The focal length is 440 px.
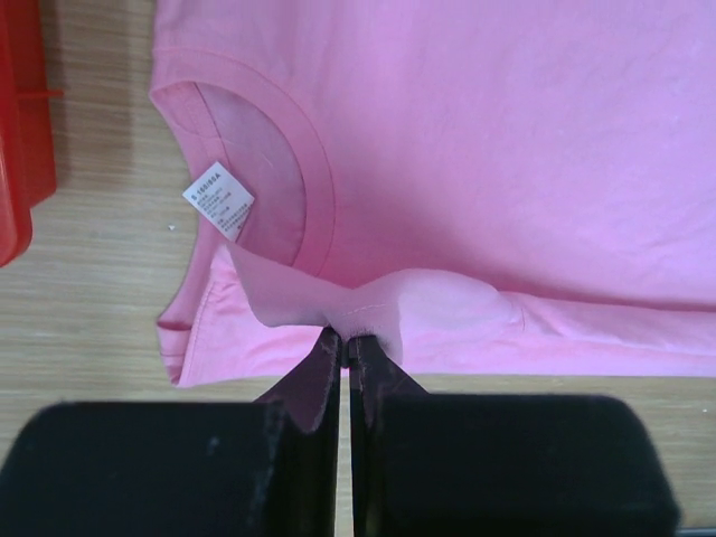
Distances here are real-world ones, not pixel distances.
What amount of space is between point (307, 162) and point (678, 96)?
243 millimetres

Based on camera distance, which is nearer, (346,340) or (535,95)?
(346,340)

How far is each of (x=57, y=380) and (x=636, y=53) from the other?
43.6 centimetres

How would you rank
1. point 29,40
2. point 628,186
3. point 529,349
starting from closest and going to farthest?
1. point 29,40
2. point 628,186
3. point 529,349

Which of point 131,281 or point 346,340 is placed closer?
point 346,340

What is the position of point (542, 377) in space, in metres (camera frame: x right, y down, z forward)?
(0.151, 0.088, 0.362)

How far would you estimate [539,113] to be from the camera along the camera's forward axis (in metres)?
0.274

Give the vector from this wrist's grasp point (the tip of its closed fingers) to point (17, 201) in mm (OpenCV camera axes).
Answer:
(-143, -48, 37)

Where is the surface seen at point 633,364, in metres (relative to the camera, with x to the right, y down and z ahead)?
(0.227, 0.077, 0.359)

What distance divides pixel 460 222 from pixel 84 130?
0.233 meters

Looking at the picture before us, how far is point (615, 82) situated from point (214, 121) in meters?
0.247

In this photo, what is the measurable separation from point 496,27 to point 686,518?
53.6cm

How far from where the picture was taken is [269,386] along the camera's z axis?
0.329 m

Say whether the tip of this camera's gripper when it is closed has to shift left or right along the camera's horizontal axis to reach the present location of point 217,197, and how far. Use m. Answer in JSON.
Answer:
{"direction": "left", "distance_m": 0.083}

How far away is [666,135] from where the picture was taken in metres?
0.291

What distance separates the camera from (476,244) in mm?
304

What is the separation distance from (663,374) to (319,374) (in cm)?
39.3

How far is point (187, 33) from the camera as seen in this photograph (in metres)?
0.232

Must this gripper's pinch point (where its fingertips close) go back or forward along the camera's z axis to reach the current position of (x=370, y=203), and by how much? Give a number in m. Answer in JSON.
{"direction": "forward", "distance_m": 0.133}

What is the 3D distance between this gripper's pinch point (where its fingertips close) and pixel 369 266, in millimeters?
152

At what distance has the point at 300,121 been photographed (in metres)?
0.257

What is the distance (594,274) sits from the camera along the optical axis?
1.074 feet

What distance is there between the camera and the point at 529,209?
29.9cm

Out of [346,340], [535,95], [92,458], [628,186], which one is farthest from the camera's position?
[628,186]

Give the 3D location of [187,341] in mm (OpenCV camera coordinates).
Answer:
(-115, 48, 294)

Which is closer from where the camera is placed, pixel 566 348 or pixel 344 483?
pixel 344 483

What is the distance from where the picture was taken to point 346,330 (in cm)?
12.8
